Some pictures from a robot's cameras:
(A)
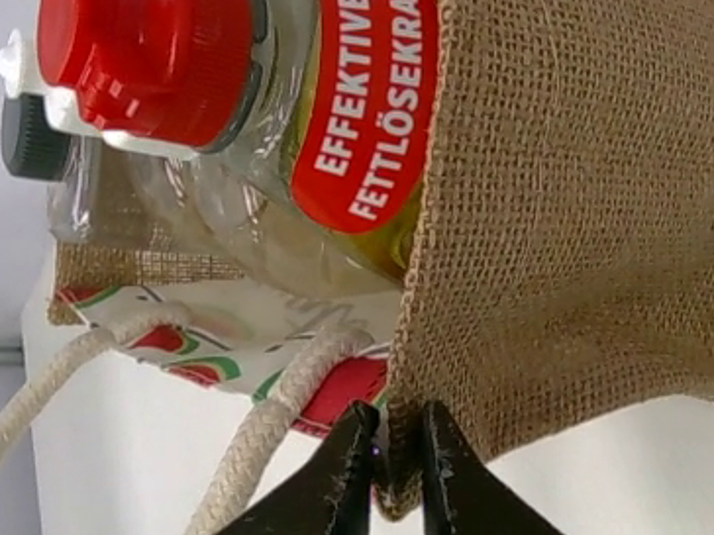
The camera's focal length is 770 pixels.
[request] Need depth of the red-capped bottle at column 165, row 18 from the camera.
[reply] Roughly 11.4 cm.
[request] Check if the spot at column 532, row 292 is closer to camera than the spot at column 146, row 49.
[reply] Nope.
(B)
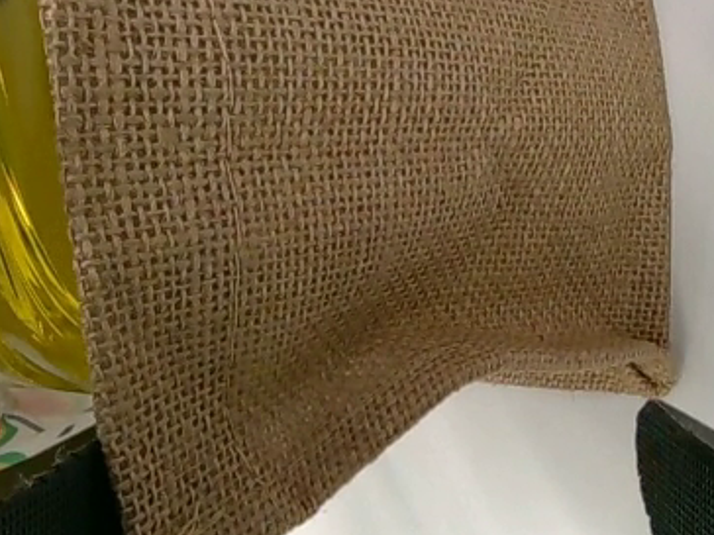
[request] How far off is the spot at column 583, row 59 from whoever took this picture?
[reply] Roughly 18.1 cm.
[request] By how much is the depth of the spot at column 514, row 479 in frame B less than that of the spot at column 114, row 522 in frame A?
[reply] 42.7 cm.
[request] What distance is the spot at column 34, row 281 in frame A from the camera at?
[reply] Roughly 95.7 cm.
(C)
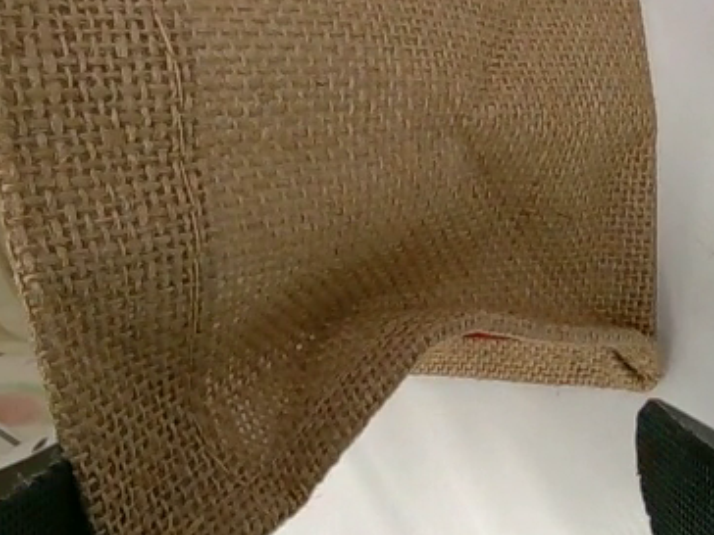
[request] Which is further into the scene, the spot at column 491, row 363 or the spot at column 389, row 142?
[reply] The spot at column 491, row 363.
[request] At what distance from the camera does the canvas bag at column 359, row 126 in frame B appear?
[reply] Roughly 13.3 cm.
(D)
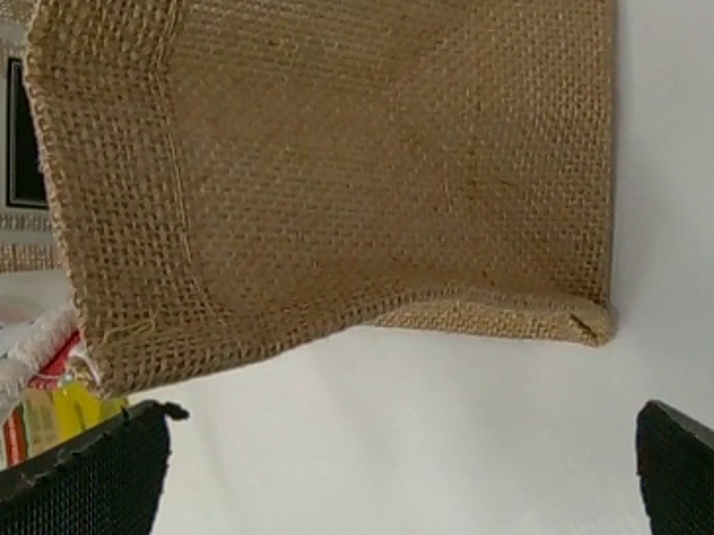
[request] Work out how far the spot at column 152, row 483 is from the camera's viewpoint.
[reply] Roughly 14.1 cm.
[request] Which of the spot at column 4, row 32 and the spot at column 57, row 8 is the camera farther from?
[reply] The spot at column 4, row 32.
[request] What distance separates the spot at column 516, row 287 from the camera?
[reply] Roughly 19.5 cm.
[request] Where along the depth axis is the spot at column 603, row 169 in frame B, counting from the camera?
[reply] Roughly 18.3 cm.
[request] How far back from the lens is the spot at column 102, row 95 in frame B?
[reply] Roughly 10.8 cm.
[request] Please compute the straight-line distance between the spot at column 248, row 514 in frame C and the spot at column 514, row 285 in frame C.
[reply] Roughly 8.2 cm.
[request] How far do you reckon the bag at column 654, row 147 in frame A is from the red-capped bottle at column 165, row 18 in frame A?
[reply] Roughly 10.2 cm.
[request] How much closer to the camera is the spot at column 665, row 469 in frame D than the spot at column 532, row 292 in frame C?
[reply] 4.6 cm.
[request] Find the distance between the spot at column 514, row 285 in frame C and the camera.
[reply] Roughly 16.9 cm.
